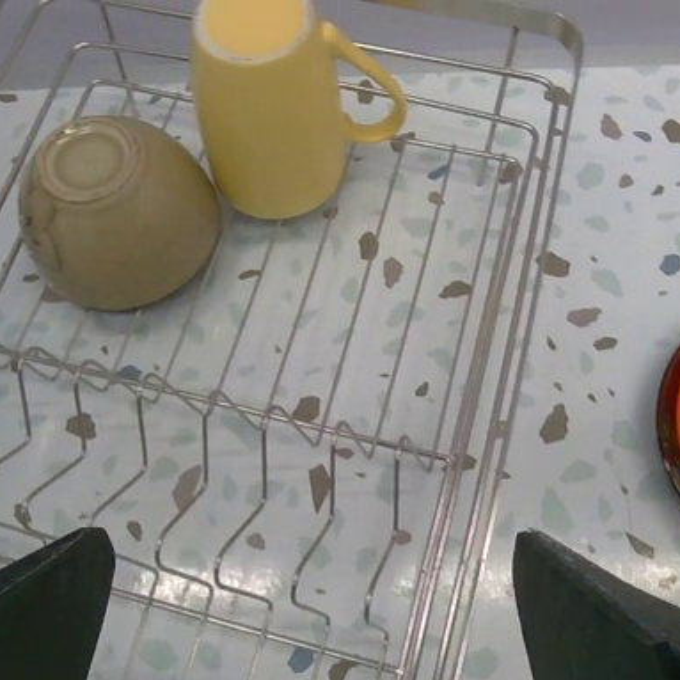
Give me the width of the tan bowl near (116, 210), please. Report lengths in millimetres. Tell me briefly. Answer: About 101 millimeters, judging by the image.
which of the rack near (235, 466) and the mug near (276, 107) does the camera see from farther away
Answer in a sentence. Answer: That would be the rack.
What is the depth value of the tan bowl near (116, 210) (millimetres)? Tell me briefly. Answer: 348 millimeters, roughly.
